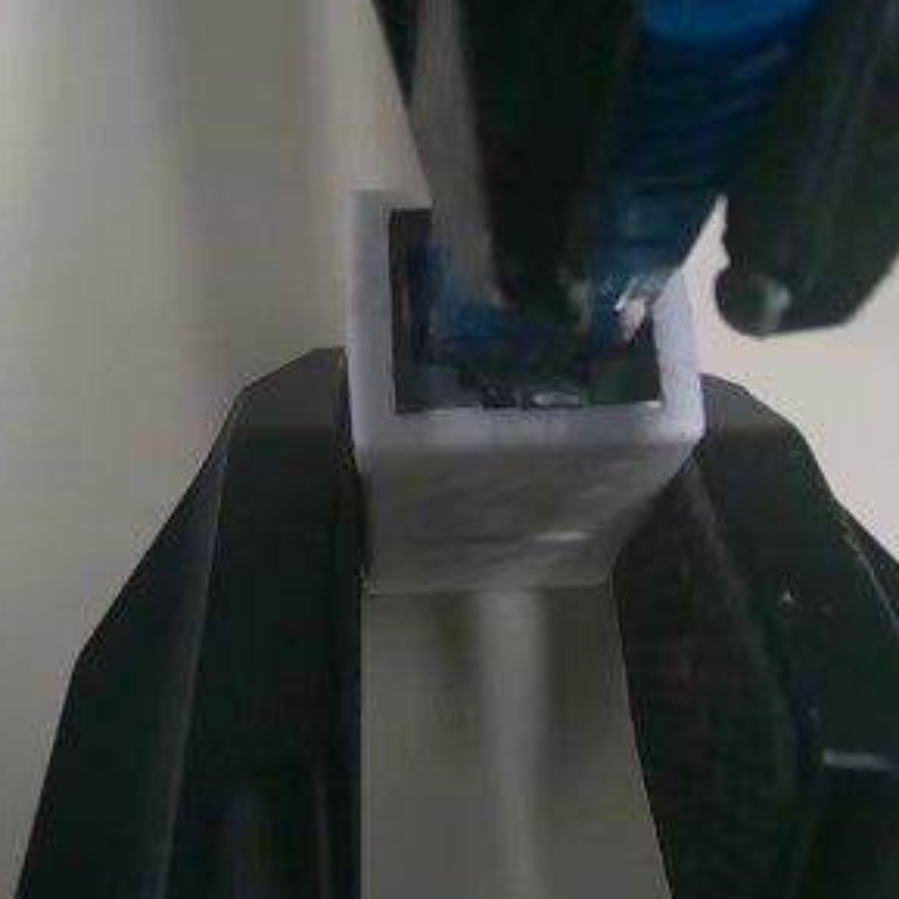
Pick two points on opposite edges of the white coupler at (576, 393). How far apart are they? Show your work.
Actual size: about 2.1 cm
Endpoints: (349, 393), (701, 393)
Size in the image = 701 - 349 = 352 px
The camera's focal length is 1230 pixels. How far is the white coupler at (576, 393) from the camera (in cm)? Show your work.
Depth = focal length * actual size / size in the image = 1230 * 2.1 / 352 = 7.3 cm
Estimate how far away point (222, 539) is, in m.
0.068
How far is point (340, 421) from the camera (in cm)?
7.8
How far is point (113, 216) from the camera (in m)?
0.111
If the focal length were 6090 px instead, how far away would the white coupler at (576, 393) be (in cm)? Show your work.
Depth = focal length * actual size / size in the image = 6090 * 2.1 / 352 = 36.3 cm
